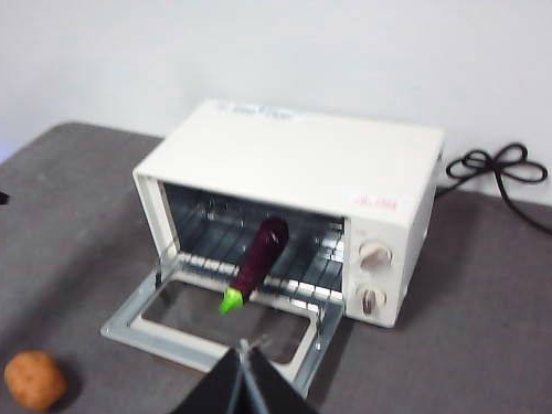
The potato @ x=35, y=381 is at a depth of 24.2 in.
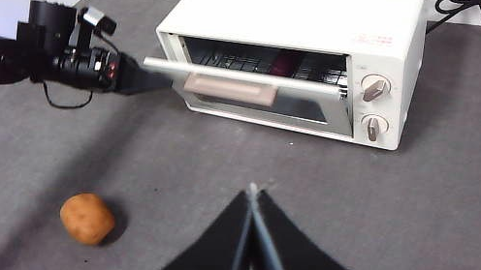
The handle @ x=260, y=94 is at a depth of 23.4 in.
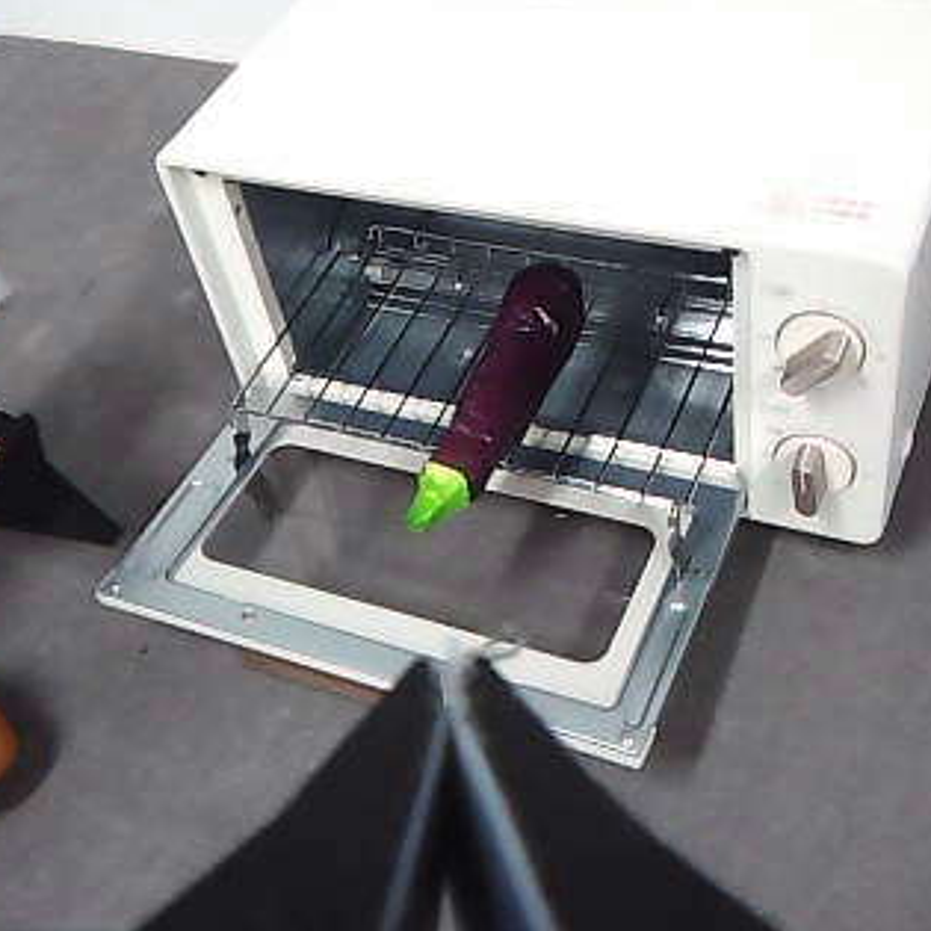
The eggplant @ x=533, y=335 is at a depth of 25.7 in.
